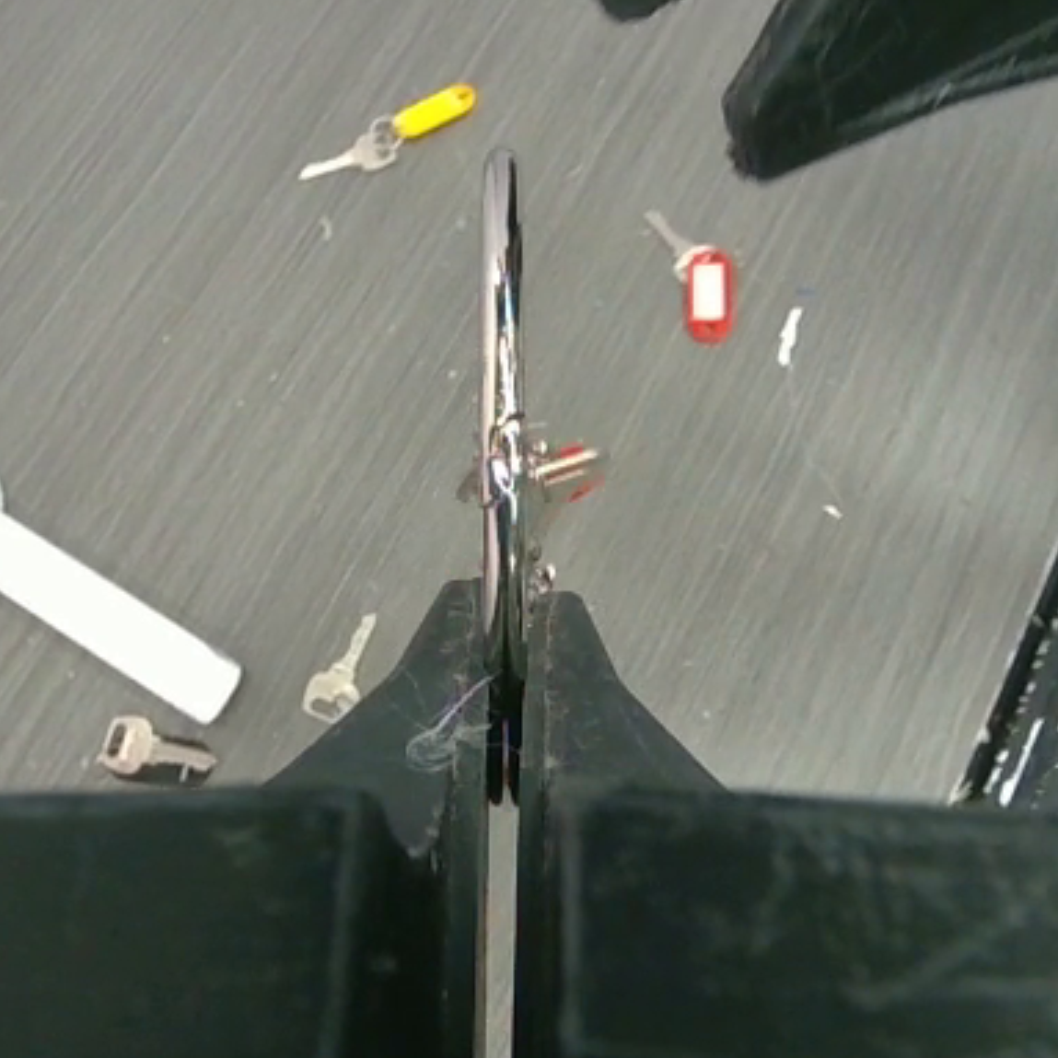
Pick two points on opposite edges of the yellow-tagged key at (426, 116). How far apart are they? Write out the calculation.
Physical size: about 4.7 cm
Edge pixels: (396, 131), (473, 93)
Apparent size = sqrt((473 - 396)^2 + (131 - 93)^2) = 86 px
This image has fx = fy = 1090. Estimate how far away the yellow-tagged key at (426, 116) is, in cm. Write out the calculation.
Depth = focal length * physical size / apparent size = 1090 * 4.7 / 86 = 59.6 cm
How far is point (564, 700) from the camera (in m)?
0.100
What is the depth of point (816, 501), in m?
0.499
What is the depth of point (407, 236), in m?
0.566
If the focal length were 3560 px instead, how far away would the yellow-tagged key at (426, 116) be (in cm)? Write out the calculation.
Depth = focal length * physical size / apparent size = 3560 * 4.7 / 86 = 194.6 cm
